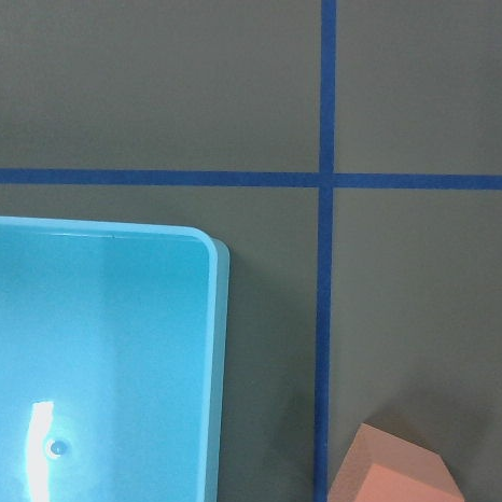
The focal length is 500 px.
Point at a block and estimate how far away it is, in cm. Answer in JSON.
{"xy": [390, 476], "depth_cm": 29.9}
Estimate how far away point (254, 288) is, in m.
0.351
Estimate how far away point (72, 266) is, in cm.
34.3
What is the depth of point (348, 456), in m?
0.354
